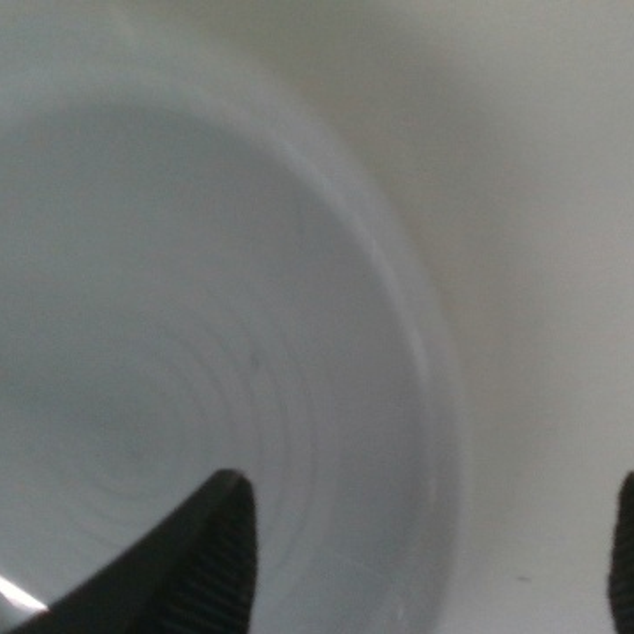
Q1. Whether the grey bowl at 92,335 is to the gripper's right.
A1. No

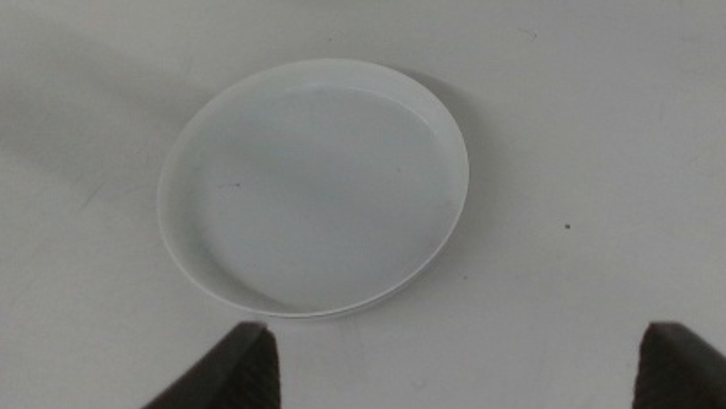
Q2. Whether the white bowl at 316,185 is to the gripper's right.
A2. No

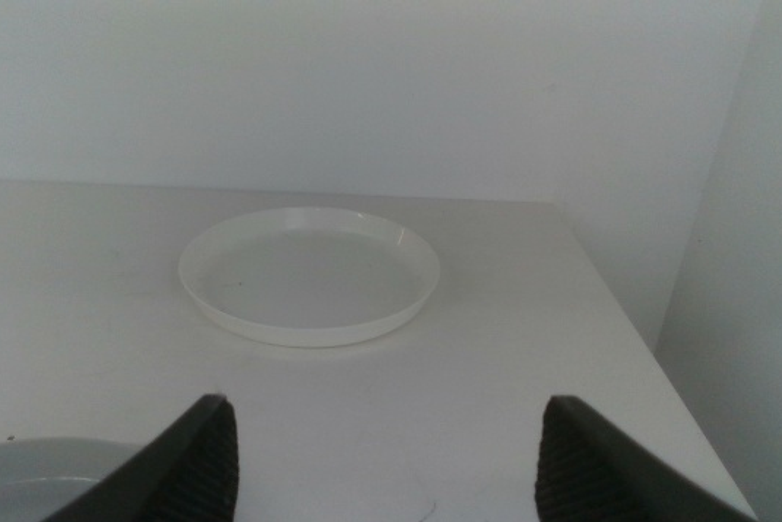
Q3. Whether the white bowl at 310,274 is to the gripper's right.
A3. No

